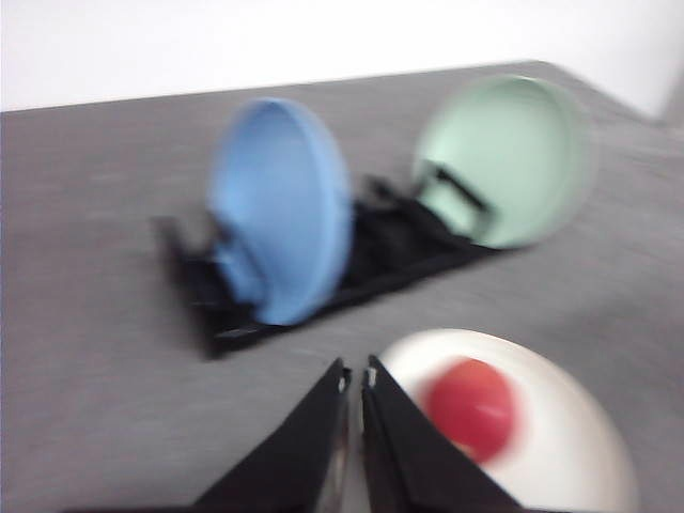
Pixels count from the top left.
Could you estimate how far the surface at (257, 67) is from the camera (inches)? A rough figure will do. Looking through the camera, the surface at (257, 67) is about 32 inches away.
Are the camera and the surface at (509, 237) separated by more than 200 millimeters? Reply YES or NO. YES
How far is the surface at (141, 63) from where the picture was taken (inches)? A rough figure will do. The estimated depth of the surface at (141, 63) from the camera is 28 inches.
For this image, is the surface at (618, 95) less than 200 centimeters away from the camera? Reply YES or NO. YES
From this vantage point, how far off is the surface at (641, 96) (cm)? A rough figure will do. The z-distance from the camera to the surface at (641, 96) is 139 centimeters.
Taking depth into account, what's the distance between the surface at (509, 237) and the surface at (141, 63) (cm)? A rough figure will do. The surface at (141, 63) lies at a distance from the surface at (509, 237) of about 58 centimeters.
